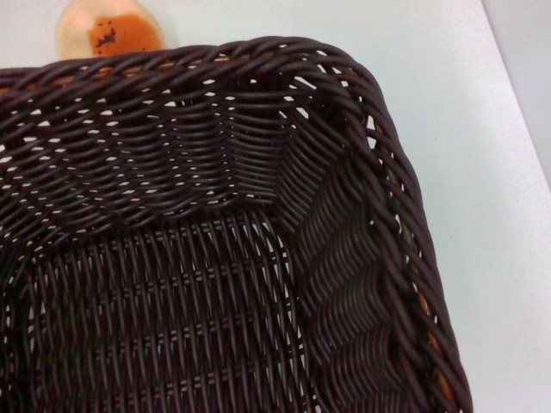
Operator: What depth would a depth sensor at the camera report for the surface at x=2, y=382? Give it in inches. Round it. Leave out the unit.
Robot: 13
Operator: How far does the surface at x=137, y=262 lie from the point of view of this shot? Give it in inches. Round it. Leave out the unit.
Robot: 14
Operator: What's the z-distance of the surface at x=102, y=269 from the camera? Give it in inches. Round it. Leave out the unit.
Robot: 14
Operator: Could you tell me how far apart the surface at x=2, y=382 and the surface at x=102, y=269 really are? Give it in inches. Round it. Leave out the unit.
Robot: 4
